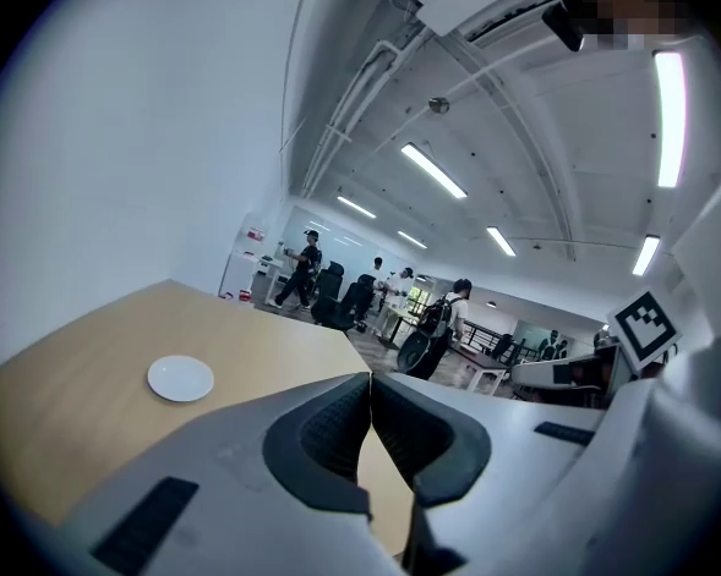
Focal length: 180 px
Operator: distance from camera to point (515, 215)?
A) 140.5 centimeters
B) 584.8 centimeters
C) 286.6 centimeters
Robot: C
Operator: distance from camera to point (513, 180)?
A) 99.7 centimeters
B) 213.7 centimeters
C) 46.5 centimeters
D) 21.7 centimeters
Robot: B
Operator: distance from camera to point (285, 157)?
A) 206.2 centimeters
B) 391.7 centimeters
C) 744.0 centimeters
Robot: A
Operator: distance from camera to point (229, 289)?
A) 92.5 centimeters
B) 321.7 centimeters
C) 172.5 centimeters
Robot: C
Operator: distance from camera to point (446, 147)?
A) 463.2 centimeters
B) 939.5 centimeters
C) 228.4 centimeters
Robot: C
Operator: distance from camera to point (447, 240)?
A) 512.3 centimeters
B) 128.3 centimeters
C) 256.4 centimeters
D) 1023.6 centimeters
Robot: A
